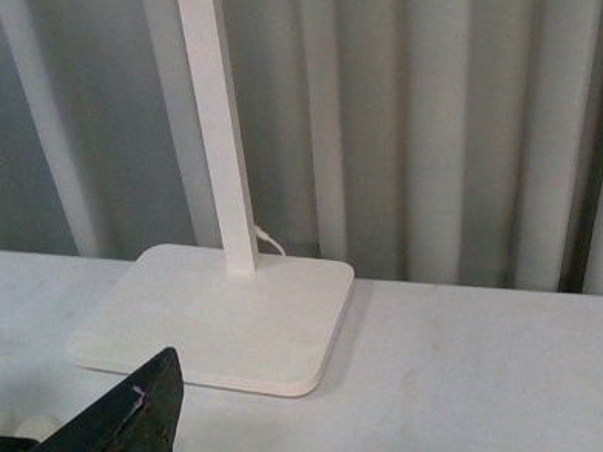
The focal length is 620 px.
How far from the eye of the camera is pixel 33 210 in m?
0.729

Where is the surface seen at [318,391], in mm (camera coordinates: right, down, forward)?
(14, 126, 470)

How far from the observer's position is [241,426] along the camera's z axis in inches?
17.57

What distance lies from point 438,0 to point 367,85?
0.329ft

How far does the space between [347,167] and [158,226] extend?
0.780 ft

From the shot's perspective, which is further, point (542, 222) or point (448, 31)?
point (542, 222)

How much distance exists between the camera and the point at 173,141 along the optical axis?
0.620m

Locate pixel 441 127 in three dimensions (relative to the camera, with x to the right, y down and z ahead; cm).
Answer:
(12.4, -8.7, 53.2)

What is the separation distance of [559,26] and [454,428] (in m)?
0.317

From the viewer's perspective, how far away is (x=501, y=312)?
537 mm

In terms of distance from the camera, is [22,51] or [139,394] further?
[22,51]

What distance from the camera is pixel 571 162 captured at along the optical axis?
20.01 inches

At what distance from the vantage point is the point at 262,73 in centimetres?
57.5

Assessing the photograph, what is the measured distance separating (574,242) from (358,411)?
0.281 meters

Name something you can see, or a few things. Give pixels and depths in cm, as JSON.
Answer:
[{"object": "lamp stand", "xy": [218, 320], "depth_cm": 53.0}, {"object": "curtain", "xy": [494, 51], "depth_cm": 50.8}, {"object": "table", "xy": [525, 435], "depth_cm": 41.4}]

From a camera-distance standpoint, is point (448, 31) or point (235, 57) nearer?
point (448, 31)

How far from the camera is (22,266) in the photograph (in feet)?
2.191

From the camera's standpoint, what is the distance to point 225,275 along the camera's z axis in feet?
1.936
